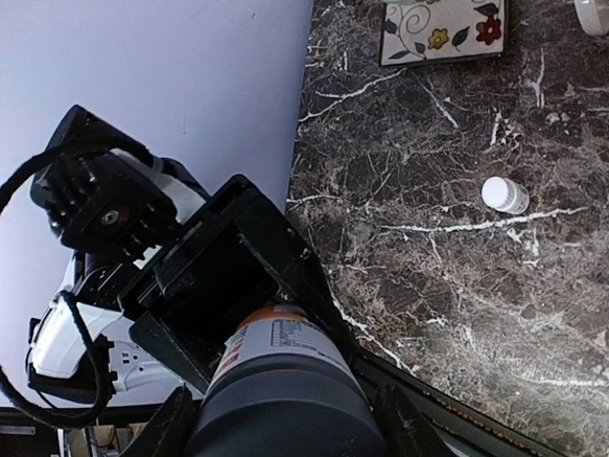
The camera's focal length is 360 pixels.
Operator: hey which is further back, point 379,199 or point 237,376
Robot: point 379,199
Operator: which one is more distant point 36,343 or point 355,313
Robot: point 355,313
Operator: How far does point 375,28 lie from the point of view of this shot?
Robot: 0.519 metres
